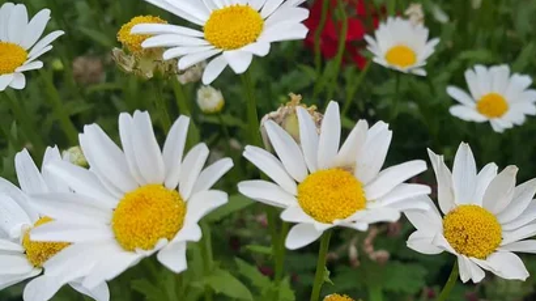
What's the minimum gripper opening that fits around the yellow disc floret near (x=148, y=217)?
around 1.9 cm
Can the hand, opened 10 cm, get around the white daisy flower near (x=130, y=200)?
yes
How far into the scene is the green leaf near (x=228, y=285), counting from the camera?
around 35.7 cm
